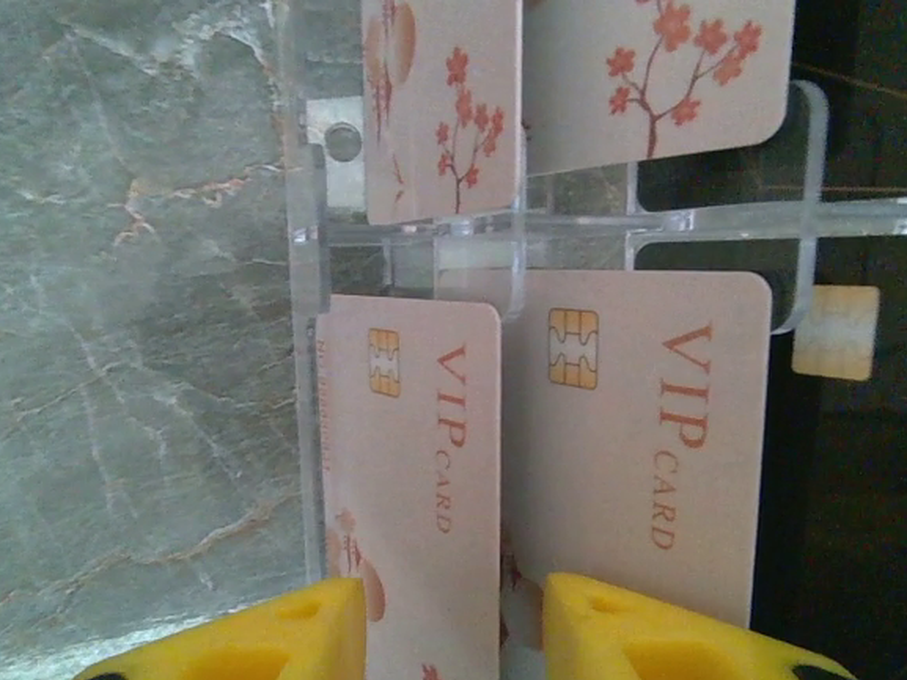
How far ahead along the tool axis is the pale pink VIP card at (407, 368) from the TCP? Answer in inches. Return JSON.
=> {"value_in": 0.8}
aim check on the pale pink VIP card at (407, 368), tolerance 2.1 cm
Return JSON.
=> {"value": false}
